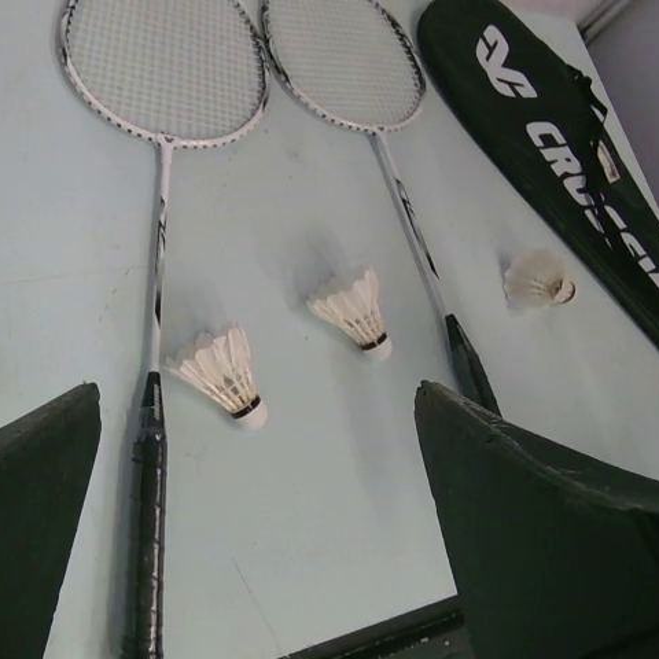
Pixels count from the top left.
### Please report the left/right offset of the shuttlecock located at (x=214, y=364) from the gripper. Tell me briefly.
Relative to the jaws, the side-to-side position of the shuttlecock located at (x=214, y=364) is 3.3cm left.

